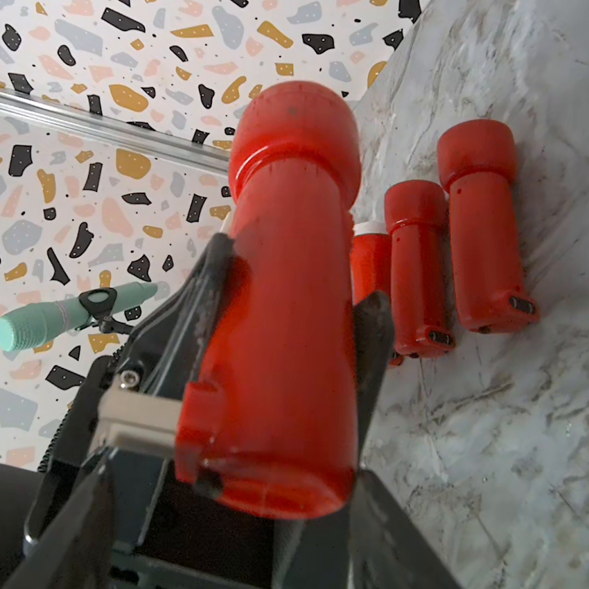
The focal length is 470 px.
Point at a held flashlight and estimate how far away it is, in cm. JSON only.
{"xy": [283, 308], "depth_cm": 10.2}
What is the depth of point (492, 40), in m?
0.359
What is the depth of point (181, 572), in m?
0.127
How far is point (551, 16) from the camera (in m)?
0.300
